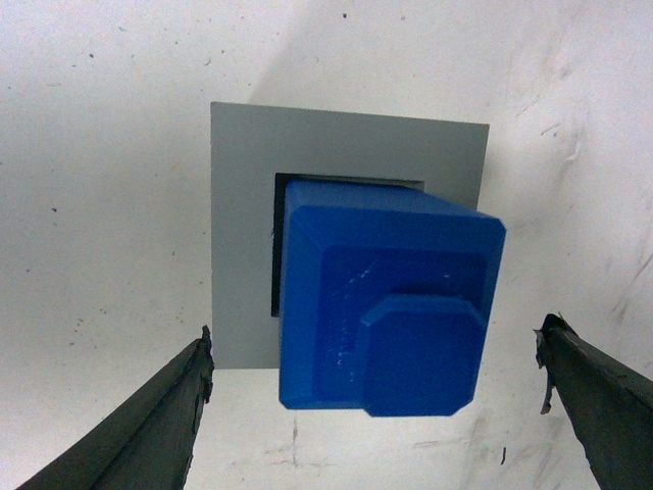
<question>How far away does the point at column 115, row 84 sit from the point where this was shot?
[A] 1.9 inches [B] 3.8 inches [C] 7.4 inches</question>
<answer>[C]</answer>
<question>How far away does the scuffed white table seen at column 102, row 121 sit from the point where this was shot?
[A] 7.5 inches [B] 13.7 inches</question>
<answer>[A]</answer>
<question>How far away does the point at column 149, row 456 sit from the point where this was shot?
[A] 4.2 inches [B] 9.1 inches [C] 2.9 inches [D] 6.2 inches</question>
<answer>[C]</answer>
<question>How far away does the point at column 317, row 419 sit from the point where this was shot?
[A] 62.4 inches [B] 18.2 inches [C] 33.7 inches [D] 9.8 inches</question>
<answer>[D]</answer>
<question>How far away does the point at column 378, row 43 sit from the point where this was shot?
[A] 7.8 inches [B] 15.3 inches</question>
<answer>[A]</answer>
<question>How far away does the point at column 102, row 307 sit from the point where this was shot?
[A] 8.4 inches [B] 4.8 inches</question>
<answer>[A]</answer>
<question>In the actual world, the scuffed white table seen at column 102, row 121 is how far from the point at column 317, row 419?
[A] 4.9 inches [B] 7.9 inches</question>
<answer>[B]</answer>
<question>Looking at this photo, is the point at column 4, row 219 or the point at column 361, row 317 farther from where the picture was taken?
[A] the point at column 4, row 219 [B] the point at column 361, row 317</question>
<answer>[A]</answer>
